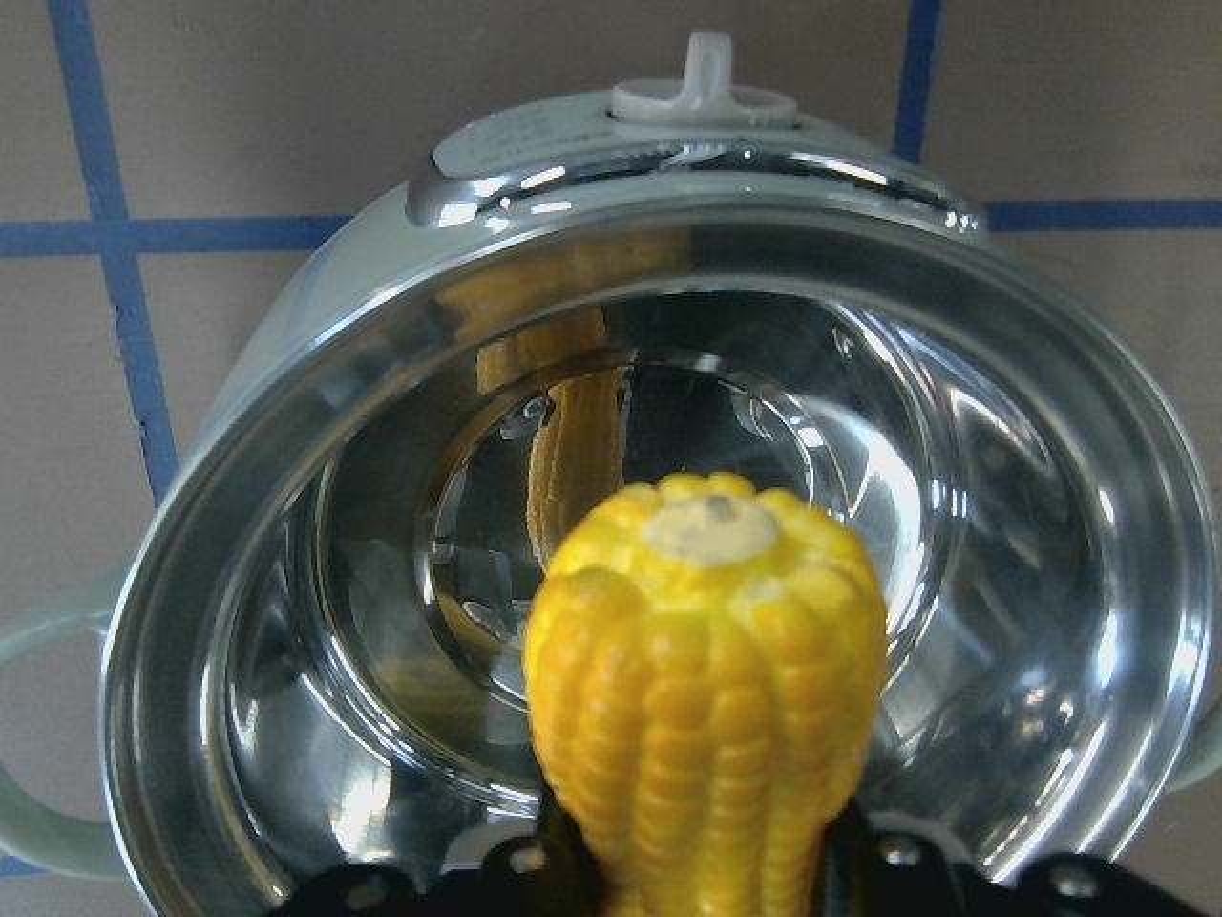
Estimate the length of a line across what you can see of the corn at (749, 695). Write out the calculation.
True size: about 4.5 cm
Edges: (527, 695), (879, 695)
Size in pixels = 879 - 527 = 352 px
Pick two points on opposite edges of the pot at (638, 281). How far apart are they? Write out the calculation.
True size: about 18.7 cm
Edges: (172, 487), (1185, 441)
Size in pixels = sqrt((1185 - 172)^2 + (487 - 441)^2) = 1014 px
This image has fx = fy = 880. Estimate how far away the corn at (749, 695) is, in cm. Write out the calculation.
Distance from the camera = focal length * true size / size in pixels = 880 * 4.5 / 352 = 11.2 cm
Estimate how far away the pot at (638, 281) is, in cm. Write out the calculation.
Distance from the camera = focal length * true size / size in pixels = 880 * 18.7 / 1014 = 16.2 cm
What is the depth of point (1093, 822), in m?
0.218
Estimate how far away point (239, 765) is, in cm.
19.4
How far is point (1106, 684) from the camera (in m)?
0.212
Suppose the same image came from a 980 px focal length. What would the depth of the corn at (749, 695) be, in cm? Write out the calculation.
Distance from the camera = focal length * true size / size in pixels = 980 * 4.5 / 352 = 12.5 cm
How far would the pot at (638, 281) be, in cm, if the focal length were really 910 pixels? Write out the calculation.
Distance from the camera = focal length * true size / size in pixels = 910 * 18.7 / 1014 = 16.8 cm
